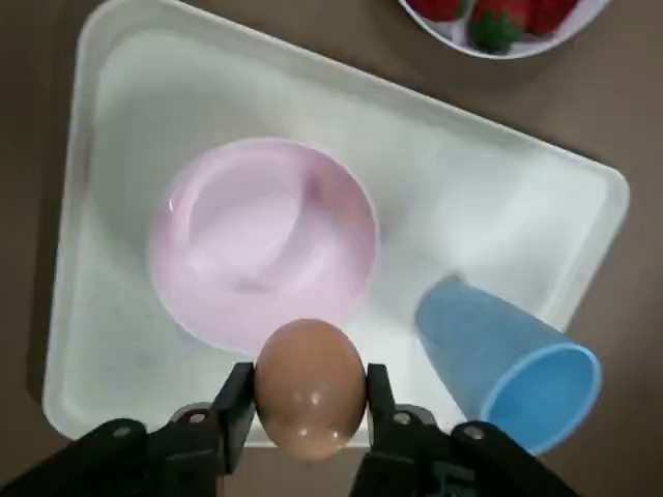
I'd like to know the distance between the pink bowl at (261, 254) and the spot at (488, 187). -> 170mm
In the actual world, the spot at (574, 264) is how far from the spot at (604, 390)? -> 184mm
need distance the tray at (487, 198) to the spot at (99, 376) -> 288mm
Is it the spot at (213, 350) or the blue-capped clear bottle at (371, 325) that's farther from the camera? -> I can't see the blue-capped clear bottle here.
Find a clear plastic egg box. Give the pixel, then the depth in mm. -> This photo doesn't show any clear plastic egg box.
